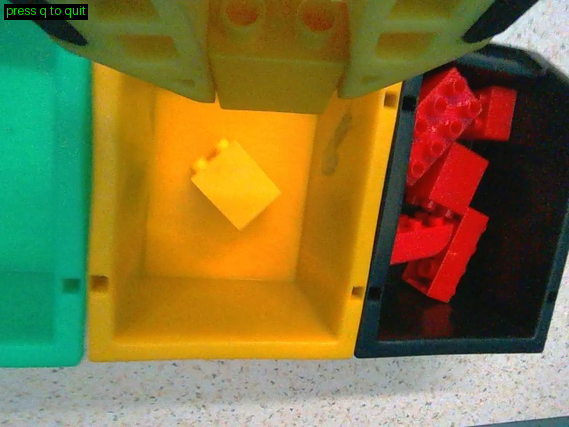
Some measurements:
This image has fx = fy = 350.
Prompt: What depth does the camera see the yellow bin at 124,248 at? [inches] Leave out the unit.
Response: 6.1

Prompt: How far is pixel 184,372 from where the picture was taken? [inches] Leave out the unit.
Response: 9.2

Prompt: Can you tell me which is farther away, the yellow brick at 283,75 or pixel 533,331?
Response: pixel 533,331

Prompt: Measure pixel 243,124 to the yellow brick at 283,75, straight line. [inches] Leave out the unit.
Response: 5.4

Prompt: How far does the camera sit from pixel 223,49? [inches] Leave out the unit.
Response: 2.8

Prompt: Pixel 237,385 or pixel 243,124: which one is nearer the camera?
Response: pixel 243,124

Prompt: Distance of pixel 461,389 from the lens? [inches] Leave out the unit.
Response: 11.6

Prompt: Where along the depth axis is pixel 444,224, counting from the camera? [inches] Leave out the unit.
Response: 8.8

